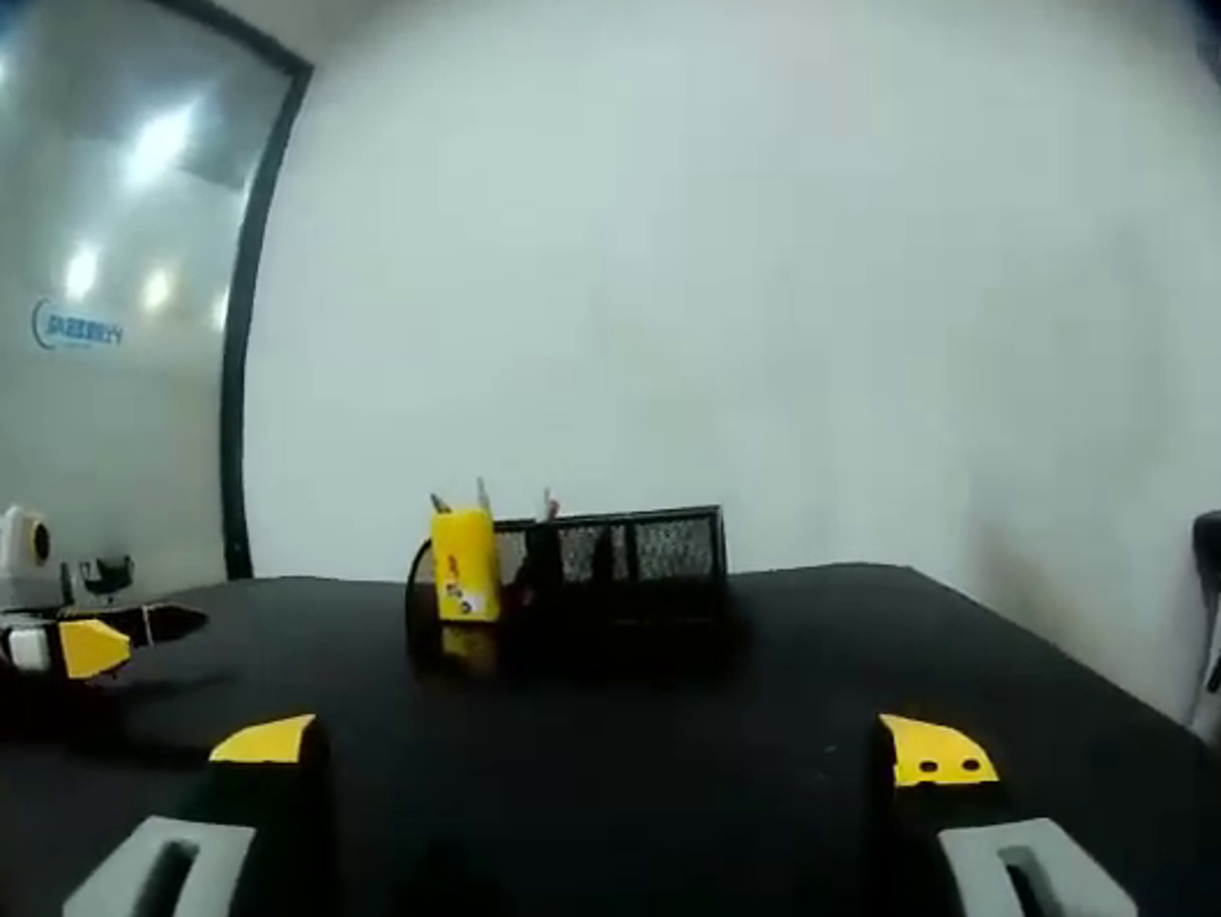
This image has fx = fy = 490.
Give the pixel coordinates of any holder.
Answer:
<611, 563>
